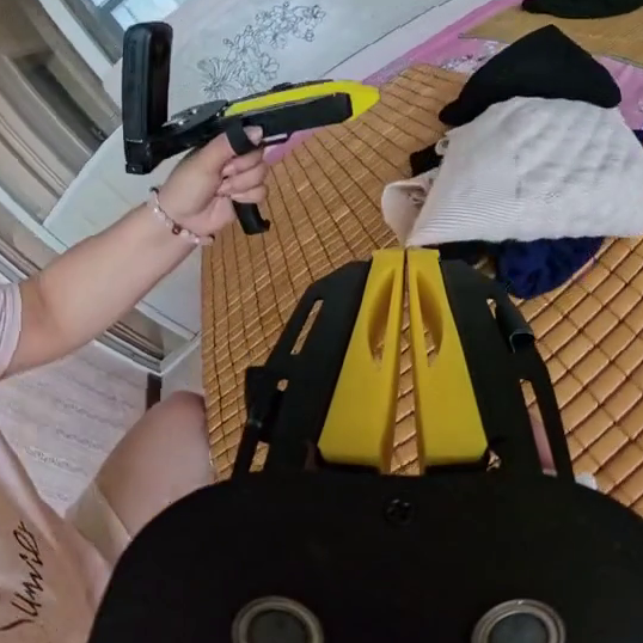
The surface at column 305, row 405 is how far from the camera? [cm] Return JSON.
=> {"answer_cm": 7.4}
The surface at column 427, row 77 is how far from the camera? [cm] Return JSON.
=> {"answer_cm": 67.5}
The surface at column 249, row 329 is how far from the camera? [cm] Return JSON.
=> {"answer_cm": 61.9}
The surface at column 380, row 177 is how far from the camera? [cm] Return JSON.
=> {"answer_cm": 59.1}
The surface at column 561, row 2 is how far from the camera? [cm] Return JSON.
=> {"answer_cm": 46.4}
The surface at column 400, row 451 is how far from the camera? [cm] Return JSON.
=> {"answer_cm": 35.5}
